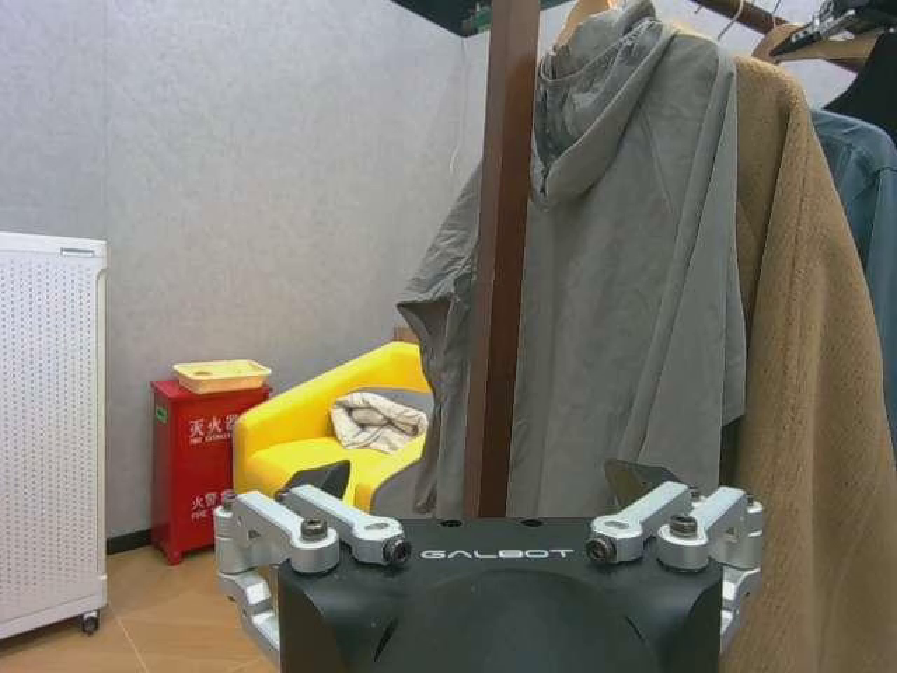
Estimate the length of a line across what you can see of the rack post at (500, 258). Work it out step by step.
Actual size ≈ 4.4 cm
Opposite edges: (478, 257), (522, 259)
Apparent size = sqrt((522 - 478)^2 + (259 - 257)^2) = 44 px
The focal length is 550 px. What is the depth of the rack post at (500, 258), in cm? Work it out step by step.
Depth = focal length * actual size / apparent size = 550 * 4.4 / 44 = 55.0 cm
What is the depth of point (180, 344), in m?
1.99
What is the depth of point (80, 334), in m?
1.40
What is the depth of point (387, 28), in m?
2.42
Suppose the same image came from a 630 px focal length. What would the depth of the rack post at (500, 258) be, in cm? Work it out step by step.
Depth = focal length * actual size / apparent size = 630 * 4.4 / 44 = 63.0 cm
